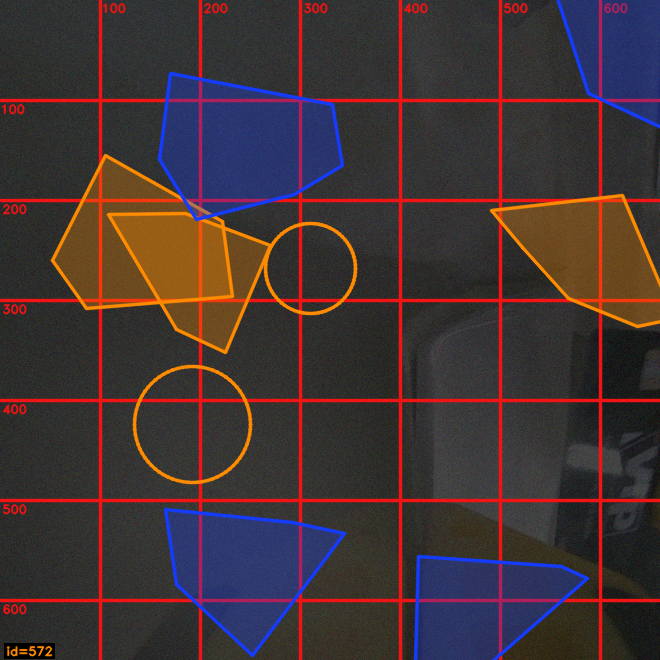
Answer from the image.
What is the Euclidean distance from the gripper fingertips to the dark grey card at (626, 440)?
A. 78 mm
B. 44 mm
A

